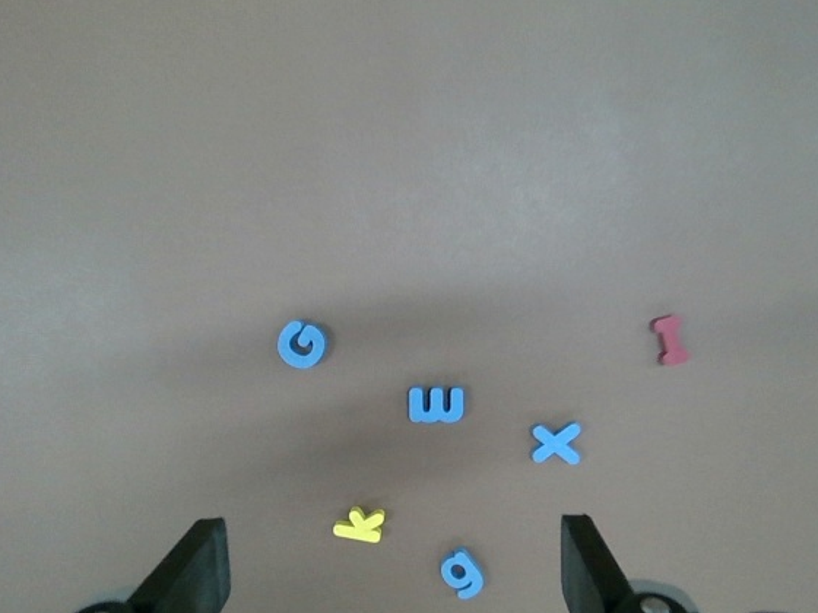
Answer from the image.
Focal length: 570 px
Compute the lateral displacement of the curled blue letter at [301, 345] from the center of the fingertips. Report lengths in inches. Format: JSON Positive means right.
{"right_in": -2.9}
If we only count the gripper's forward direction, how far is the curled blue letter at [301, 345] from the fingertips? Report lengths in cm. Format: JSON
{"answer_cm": 21.8}
